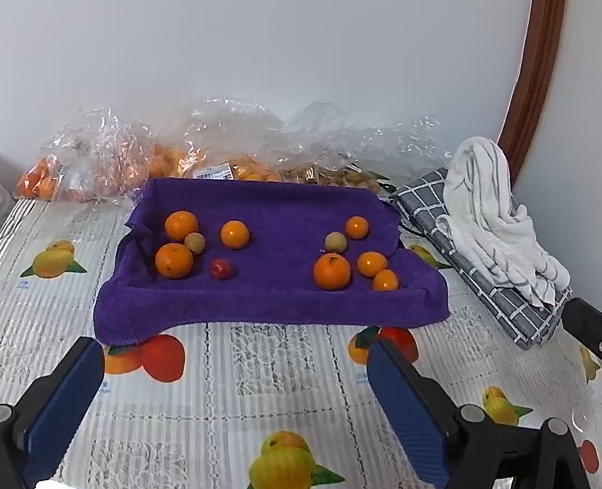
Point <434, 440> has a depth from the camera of 7cm.
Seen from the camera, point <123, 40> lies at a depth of 41cm.
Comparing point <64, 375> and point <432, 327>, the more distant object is point <432, 327>.
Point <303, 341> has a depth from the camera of 34cm.
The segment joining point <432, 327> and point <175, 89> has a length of 50cm.
